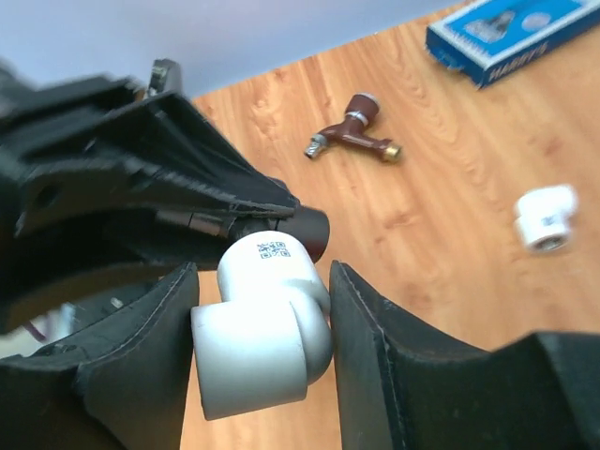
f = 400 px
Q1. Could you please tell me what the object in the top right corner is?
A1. A blue box

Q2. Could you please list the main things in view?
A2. Black grippers, white pipe fittings, brown faucet, blue box, wooden table

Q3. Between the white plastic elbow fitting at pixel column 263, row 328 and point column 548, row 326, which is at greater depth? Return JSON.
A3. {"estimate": "point column 548, row 326"}

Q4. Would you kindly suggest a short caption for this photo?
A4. Robot grippers at work over a wooden table

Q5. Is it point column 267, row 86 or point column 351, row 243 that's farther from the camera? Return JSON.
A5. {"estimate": "point column 267, row 86"}

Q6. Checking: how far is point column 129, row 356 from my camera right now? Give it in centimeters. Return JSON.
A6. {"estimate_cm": 6.8}

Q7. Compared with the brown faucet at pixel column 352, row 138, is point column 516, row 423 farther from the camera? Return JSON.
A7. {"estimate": false}

